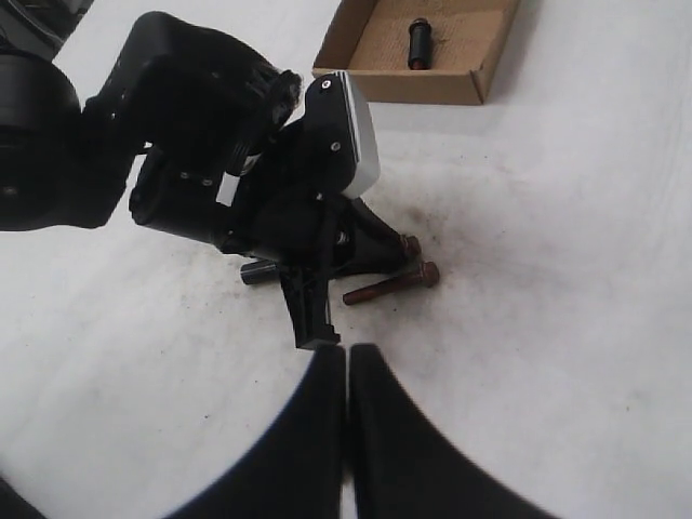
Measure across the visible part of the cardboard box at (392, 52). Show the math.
Real size ≈ 16.3 cm
Opposite edges: (319, 52), (501, 52)
Size in pixels = 501 - 319 = 182 px
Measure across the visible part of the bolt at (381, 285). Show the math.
Real size ≈ 7.4 cm
Opposite edges: (345, 294), (438, 272)
Size in pixels = √((438 - 345)² + (294 - 272)²) = 96 px
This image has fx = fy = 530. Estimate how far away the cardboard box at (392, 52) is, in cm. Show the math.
Depth = focal length · real size / size in pixels = 530 · 16.3 / 182 = 47.5 cm
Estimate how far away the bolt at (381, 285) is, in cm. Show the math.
Depth = focal length · real size / size in pixels = 530 · 7.4 / 96 = 40.9 cm
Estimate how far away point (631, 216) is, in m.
0.35
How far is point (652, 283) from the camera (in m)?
0.32
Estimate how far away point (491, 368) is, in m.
0.34
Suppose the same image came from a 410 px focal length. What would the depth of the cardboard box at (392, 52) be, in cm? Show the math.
Depth = focal length · real size / size in pixels = 410 · 16.3 / 182 = 36.7 cm
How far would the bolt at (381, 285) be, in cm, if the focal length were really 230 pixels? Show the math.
Depth = focal length · real size / size in pixels = 230 · 7.4 / 96 = 17.7 cm
